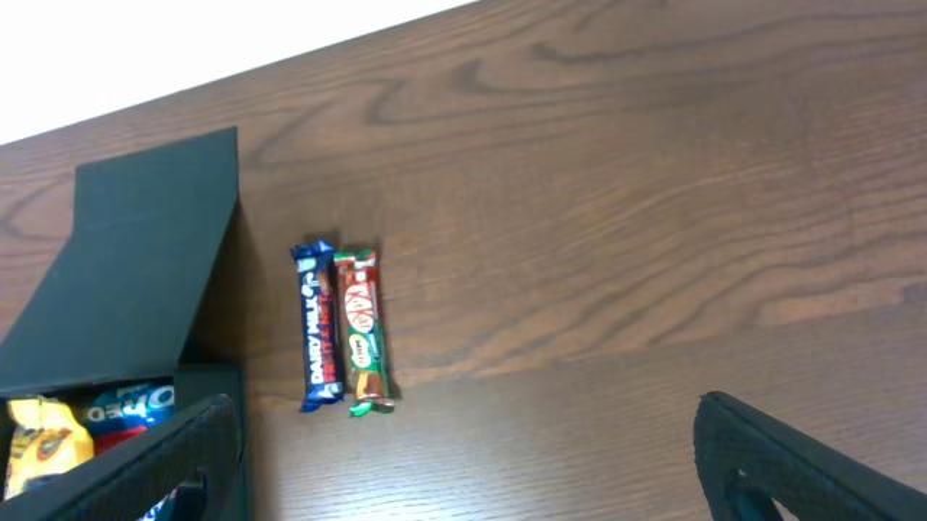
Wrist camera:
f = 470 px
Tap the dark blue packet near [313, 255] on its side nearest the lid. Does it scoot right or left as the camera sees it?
right
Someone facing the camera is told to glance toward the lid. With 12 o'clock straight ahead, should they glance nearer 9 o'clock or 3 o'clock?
3 o'clock
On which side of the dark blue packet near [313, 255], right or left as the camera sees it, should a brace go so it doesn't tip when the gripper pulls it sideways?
right
